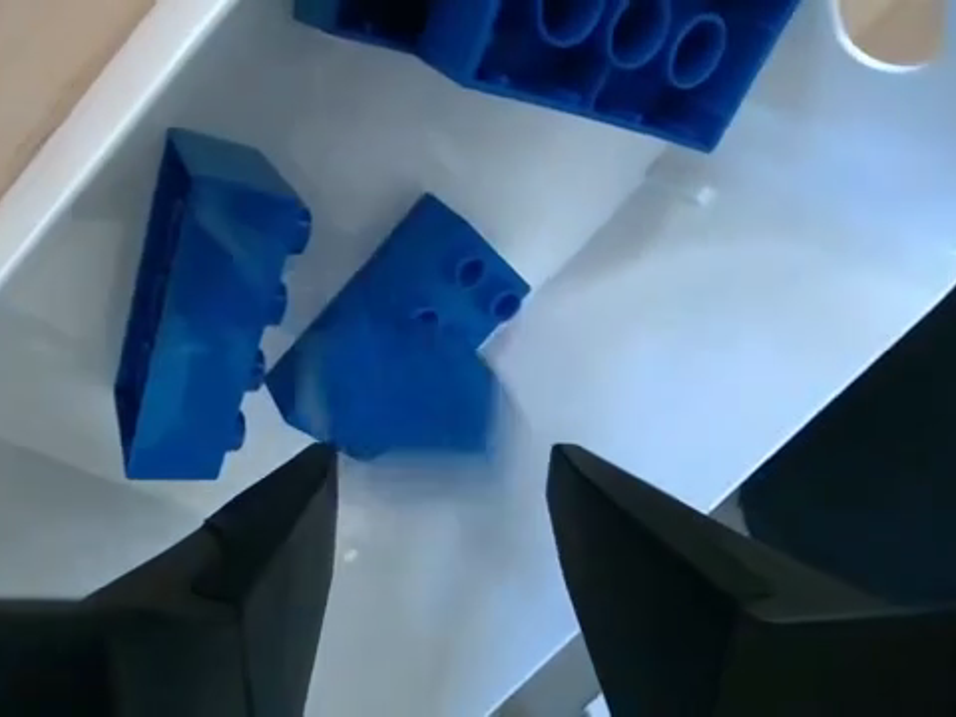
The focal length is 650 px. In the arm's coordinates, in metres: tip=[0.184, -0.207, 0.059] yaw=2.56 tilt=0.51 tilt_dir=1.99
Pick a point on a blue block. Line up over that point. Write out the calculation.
Blue block: pixel (411, 341)
Where the gripper would land: (314, 292)
Error right in the picture ≈ 0.018 m
Error up in the picture ≈ -0.007 m
Picture right, in the arm's axes = (cos(yaw), sin(yaw)) = (cos(2.56), sin(2.56)) = (-0.836, 0.549)
Picture up, in the arm's axes = (-sin(yaw), cos(yaw)) = (-0.549, -0.836)
Move = error right * picture right + error up * picture up = 0.018 * (-0.836, 0.549) + (-0.007) * (-0.549, -0.836) = (-0.011, 0.016) m
New position = tip + move = (0.184, -0.207) + (-0.011, 0.016) = (0.173, -0.191) m
Length of the move = sqrt((-0.011)^2 + 0.016^2) = 0.019 m
Lined up to begin with (within 0.02 m)? 0.019 < 0.02, so yes
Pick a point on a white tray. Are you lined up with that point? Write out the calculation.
White tray: pixel (789, 299)
Where the gripper would land: (314, 292)
Error right in the picture ≈ 0.098 m
Error up in the picture ≈ 0.004 m
Picture right, in the arm's axes = (cos(yaw), sin(yaw)) = (cos(2.56), sin(2.56)) = (-0.836, 0.549)
Picture up, in the arm's axes = (-sin(yaw), cos(yaw)) = (-0.549, -0.836)
Move = error right * picture right + error up * picture up = 0.098 * (-0.836, 0.549) + 0.004 * (-0.549, -0.836) = (-0.084, 0.050) m
New position = tip + move = (0.184, -0.207) + (-0.084, 0.050) = (0.100, -0.157) m
Length of the move = sqrt((-0.084)^2 + 0.050^2) = 0.098 m
Lined up (within 0.02 m)? 0.098 >= 0.02, so no
